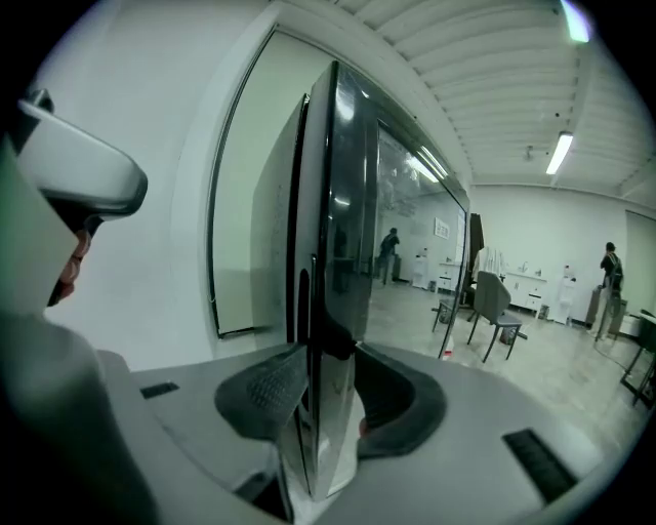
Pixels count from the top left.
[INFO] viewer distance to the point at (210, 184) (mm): 495
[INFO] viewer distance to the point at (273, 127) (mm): 634
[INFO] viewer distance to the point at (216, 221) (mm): 579
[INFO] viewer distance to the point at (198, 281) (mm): 516
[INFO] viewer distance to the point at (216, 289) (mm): 619
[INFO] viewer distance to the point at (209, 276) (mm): 590
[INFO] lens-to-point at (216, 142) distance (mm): 432
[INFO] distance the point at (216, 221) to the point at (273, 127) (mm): 571
